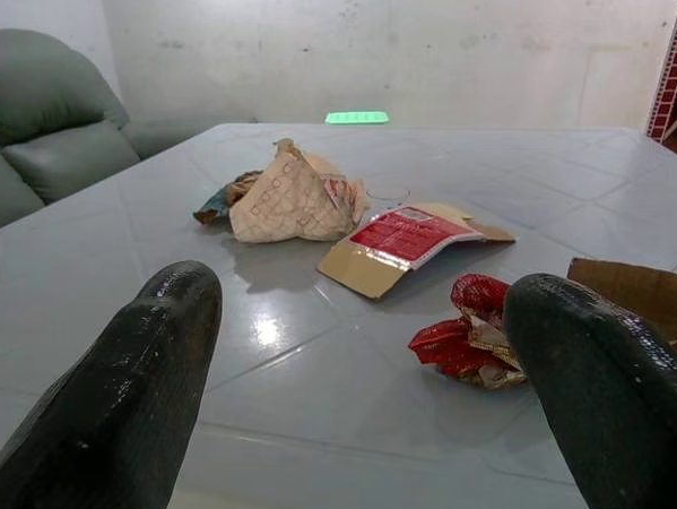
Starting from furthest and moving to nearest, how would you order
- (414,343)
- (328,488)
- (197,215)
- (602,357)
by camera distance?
(197,215)
(414,343)
(328,488)
(602,357)

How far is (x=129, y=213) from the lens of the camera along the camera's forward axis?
494 mm

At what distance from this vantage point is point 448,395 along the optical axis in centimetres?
23.9

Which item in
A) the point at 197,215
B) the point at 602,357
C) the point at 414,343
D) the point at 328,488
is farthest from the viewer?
the point at 197,215

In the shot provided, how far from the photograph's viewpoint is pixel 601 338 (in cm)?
7.2

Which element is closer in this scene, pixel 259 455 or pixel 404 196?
pixel 259 455

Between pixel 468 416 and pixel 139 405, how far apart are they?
7.67 inches

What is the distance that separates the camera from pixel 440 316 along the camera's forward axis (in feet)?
0.99

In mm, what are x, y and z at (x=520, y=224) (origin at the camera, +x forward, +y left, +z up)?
(438, -174, 29)

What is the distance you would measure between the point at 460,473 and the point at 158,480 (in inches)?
6.45

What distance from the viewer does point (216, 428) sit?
22.2 centimetres

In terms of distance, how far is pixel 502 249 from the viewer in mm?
390

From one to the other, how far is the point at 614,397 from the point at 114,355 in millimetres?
75

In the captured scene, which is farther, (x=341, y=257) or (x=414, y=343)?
(x=341, y=257)

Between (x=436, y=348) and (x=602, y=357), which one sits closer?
(x=602, y=357)

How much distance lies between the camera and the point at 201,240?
42.1 centimetres

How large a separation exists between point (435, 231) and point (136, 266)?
24.7 cm

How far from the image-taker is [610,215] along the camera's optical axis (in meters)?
0.46

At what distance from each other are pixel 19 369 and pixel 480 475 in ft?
0.85

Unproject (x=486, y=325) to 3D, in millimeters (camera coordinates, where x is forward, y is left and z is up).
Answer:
(234, -75, -36)

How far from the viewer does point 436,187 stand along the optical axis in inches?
21.27

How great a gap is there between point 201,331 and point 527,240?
0.37 metres

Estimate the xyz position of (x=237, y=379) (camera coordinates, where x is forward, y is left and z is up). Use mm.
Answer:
(253, 55, -69)
